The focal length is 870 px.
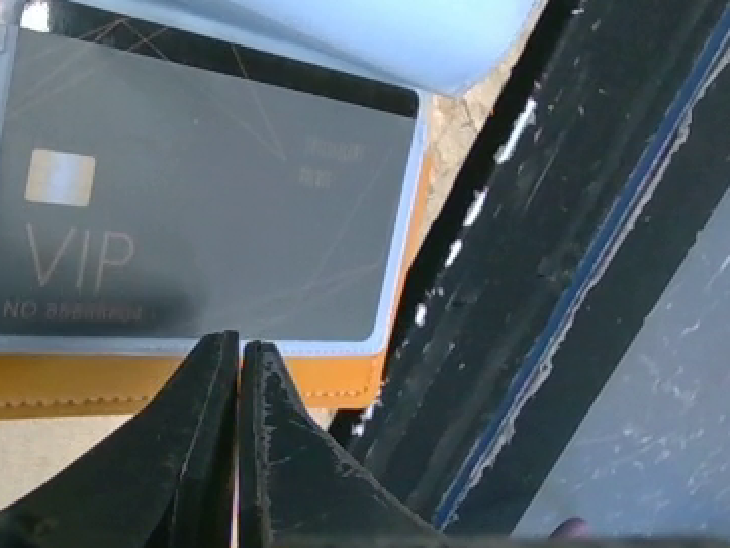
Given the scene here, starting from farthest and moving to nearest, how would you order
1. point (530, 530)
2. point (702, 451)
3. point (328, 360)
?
point (702, 451)
point (530, 530)
point (328, 360)

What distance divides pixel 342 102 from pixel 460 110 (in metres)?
0.058

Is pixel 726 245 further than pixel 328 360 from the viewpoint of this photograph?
Yes

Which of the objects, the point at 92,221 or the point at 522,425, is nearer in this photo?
the point at 92,221

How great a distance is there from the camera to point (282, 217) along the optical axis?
0.537 feet

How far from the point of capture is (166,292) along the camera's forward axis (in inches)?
5.99

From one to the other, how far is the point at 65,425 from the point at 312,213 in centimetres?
7.8

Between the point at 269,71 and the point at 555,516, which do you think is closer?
the point at 269,71

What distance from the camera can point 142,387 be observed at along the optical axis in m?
0.157

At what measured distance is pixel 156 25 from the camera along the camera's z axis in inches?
5.39

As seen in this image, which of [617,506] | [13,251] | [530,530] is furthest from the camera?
[617,506]

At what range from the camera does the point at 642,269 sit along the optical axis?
29.5 cm

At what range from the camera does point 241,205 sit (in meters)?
0.157

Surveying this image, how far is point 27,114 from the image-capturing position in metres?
0.128

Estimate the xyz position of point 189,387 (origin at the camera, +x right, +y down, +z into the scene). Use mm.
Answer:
(-23, 15, 113)

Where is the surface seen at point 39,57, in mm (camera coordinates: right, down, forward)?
(-50, -33, 127)

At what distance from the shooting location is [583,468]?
1.165 feet

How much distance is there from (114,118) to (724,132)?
0.688 ft

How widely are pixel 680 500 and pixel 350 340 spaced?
1.043 ft

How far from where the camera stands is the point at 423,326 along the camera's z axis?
24.9cm

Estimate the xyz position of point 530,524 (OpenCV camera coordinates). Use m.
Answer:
(0.064, 0.098, 0.356)

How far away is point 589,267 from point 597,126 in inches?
2.01
